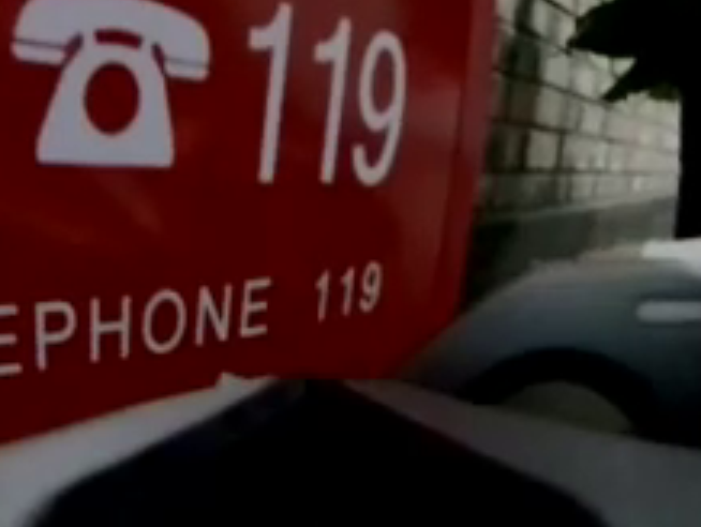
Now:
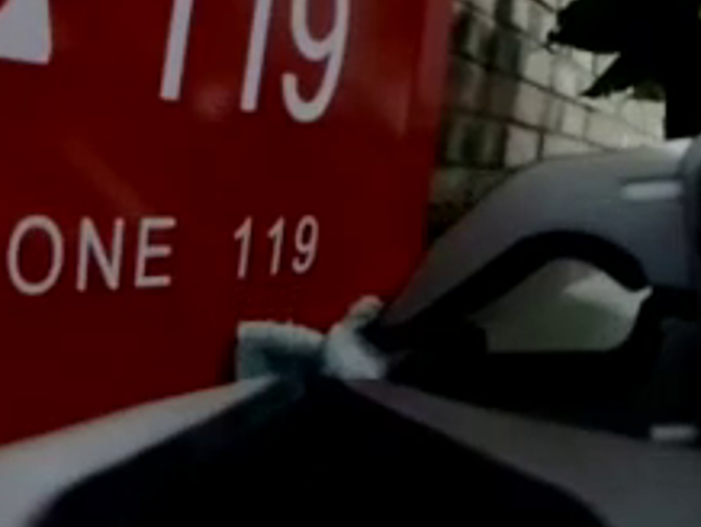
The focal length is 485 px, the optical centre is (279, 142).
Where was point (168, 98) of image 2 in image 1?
[265, 180]
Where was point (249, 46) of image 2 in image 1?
[326, 127]
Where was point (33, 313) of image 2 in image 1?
[160, 368]
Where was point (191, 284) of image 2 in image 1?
[282, 330]
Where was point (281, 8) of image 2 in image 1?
[351, 89]
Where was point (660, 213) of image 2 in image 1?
moved
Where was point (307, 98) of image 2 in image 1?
[372, 164]
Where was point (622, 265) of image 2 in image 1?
moved
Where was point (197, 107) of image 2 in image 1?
[286, 184]
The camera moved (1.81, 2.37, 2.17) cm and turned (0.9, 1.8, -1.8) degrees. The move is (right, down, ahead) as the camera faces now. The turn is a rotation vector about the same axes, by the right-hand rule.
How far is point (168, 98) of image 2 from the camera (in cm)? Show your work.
Match in image 1: (265, 180)
Lens distortion: small
Corrected for the turn = (265, 180) rotated by (-0.9, -1.8, 1.8) degrees = (248, 187)
Shift in y = 187 - 98 = 89 px
Pixels from centre = 187 - 142 = 45 px
Depth = (focal length · move down - pixels from centre · move ahead) / shift = (485 · 2.37 - 45 · 2.17) / 89 = (1149.45 - 97.65) / 89 = 1051.8 / 89 = 11.8 cm
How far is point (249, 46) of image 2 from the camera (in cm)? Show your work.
Match in image 1: (326, 127)
Lens distortion: small
Corrected for the turn = (326, 127) rotated by (-0.9, -1.8, 1.8) degrees = (311, 136)
Shift in y = 136 - 46 = 90 px
Pixels from centre = 136 - 142 = -6 px
Depth = (focal length · move down - pixels from centre · move ahead) / shift = (485 · 2.37 - (-6) · 2.17) / 90 = (1149.45 - (-13.02)) / 90 = 1162.47 / 90 = 12.9 cm
